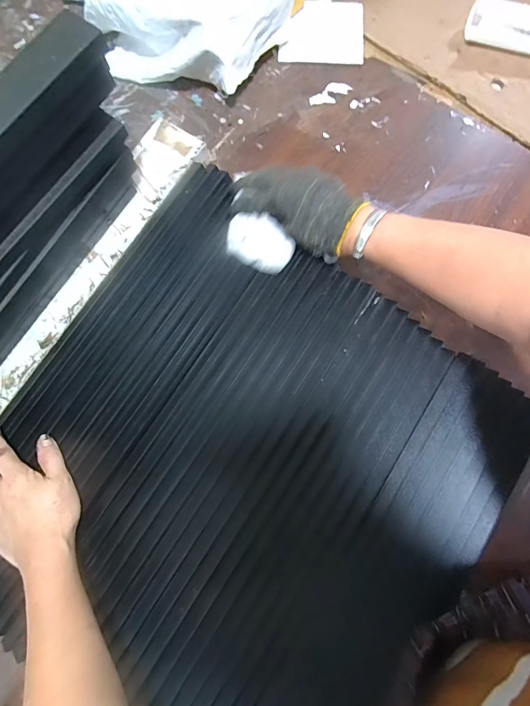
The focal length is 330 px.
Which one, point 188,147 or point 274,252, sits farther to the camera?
point 188,147

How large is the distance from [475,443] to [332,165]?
41.5 centimetres

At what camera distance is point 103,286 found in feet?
1.35

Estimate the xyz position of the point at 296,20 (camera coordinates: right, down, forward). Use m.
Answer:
(0.049, -0.522, 0.517)

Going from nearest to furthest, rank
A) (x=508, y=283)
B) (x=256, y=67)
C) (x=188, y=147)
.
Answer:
(x=508, y=283) → (x=188, y=147) → (x=256, y=67)

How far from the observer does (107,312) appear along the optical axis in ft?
1.34

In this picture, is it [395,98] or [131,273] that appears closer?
[131,273]

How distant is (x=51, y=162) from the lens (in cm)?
31.8

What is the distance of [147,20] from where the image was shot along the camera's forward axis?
1.408 ft

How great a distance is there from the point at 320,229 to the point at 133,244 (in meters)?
0.24

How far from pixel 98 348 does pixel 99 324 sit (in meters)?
0.03

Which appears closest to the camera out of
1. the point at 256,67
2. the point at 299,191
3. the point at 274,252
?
the point at 299,191

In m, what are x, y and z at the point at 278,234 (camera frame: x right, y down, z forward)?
(0.016, -0.142, 0.394)

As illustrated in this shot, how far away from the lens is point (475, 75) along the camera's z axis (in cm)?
51.8

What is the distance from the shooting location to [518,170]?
478mm

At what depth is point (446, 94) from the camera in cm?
51.1

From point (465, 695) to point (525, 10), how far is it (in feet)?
2.81

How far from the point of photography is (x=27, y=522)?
12.89 inches

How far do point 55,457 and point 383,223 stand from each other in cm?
43.3

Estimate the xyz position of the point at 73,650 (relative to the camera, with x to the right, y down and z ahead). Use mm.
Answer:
(-163, 253, 280)

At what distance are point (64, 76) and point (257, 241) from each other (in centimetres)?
22.0

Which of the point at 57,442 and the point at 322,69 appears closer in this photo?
the point at 57,442

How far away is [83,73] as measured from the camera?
0.28 meters
